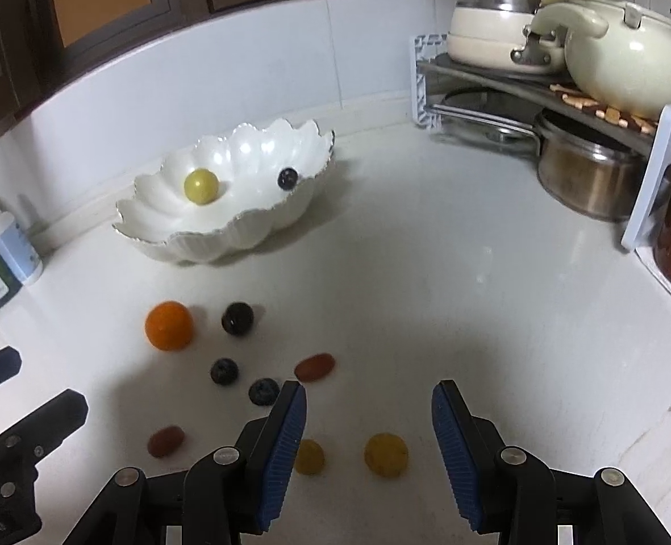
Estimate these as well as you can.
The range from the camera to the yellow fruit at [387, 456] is 7.0 in.
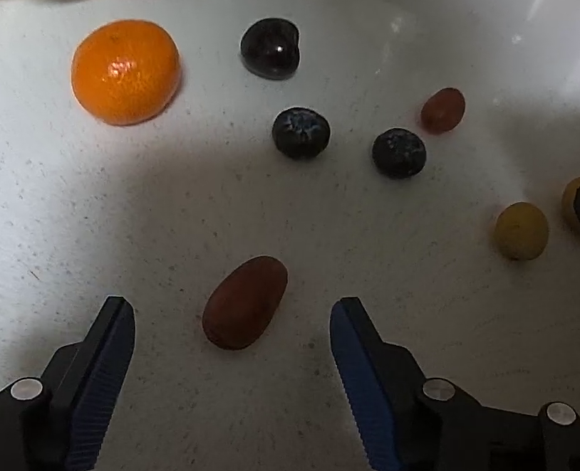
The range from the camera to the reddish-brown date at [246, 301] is 5.0 in.
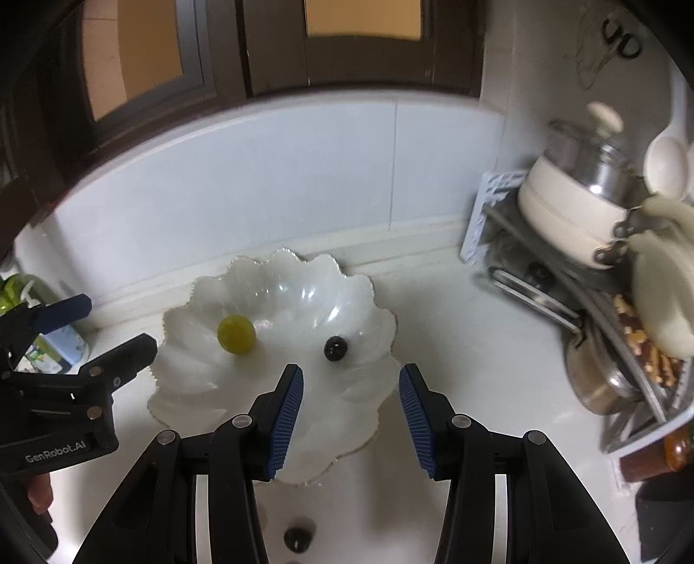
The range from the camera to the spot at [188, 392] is 10.2 in.
